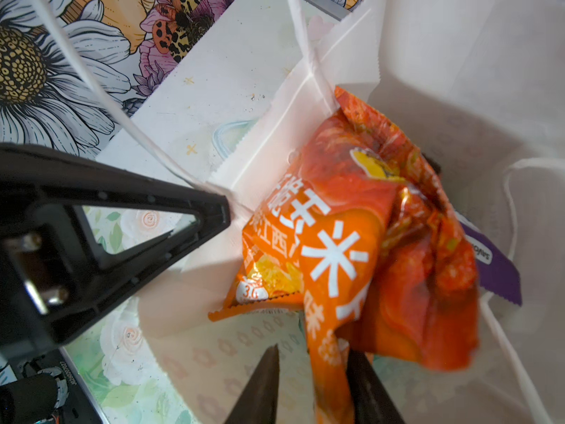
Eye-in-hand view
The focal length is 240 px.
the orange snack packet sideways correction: 0.6 in right
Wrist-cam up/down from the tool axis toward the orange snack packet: up
